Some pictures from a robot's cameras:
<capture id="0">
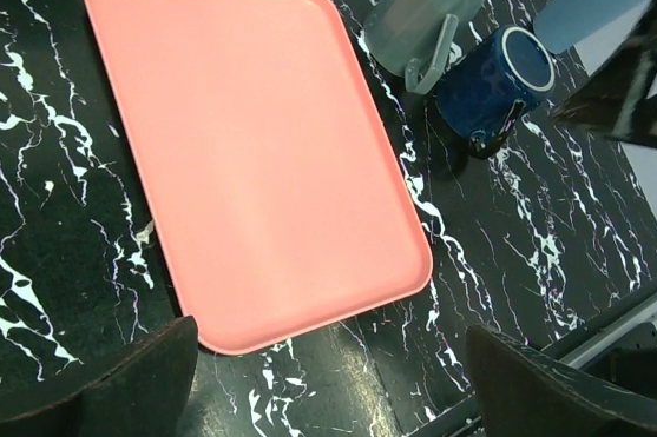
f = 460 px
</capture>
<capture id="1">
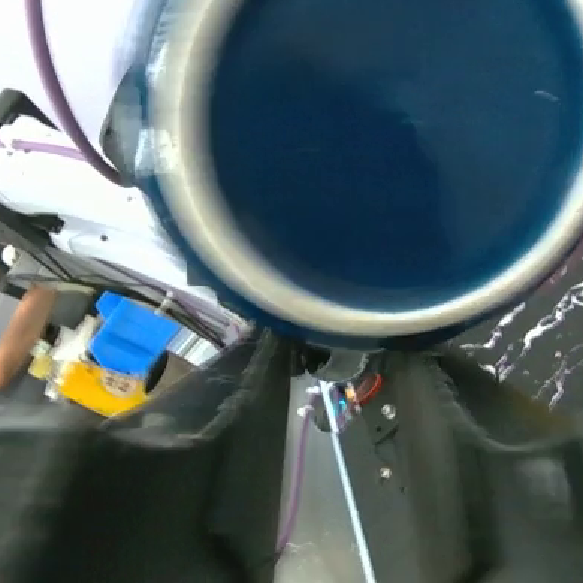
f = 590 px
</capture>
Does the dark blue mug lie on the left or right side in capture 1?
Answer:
Right
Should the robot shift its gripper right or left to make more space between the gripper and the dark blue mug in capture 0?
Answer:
Left
